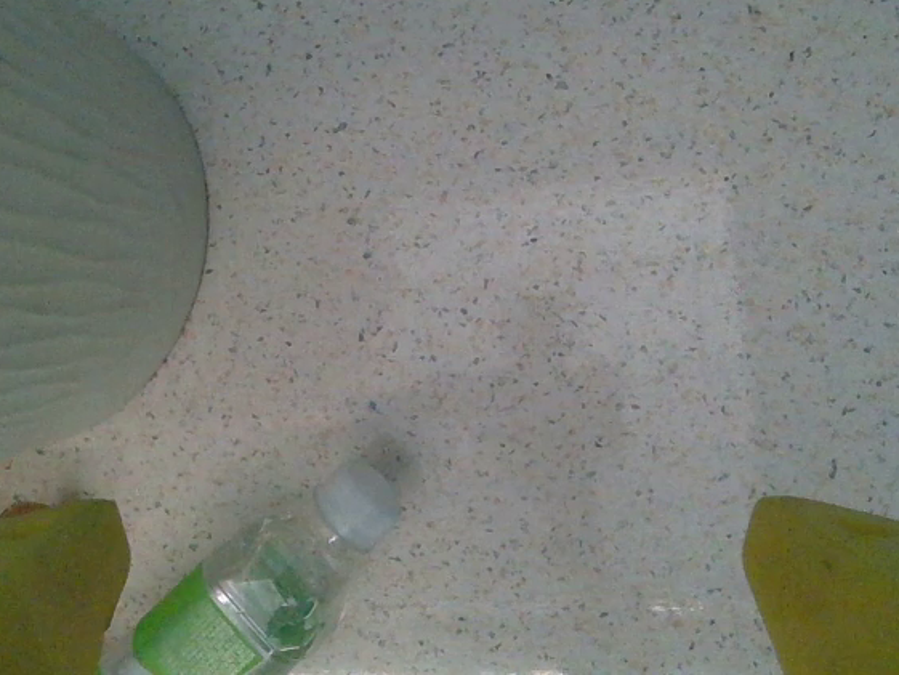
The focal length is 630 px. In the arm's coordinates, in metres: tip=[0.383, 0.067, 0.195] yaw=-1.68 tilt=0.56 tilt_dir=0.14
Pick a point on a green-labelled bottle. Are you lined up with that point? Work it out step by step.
Green-labelled bottle: pixel (253, 597)
Where the gripper would land: (495, 410)
Error right in the image ≈ -0.087 m
Error up in the image ≈ -0.065 m
Image right, in the arm's axes = (cos(yaw), sin(yaw)) = (cos(-1.68), sin(-1.68)) = (-0.109, -0.994)
Image up, in the arm's axes = (-sin(yaw), cos(yaw)) = (0.994, -0.109)
Move = error right · image right + error up · image up = -0.087 · (-0.109, -0.994) + (-0.065) · (0.994, -0.109) = (-0.055, 0.094) m
Target = tip + move = (0.383, 0.067) + (-0.055, 0.094) = (0.328, 0.161) m
Distance to move = √((-0.055)² + 0.094²) = 0.109 m
Lined up (within 0.02 m)? 0.109 ≥ 0.02, so no
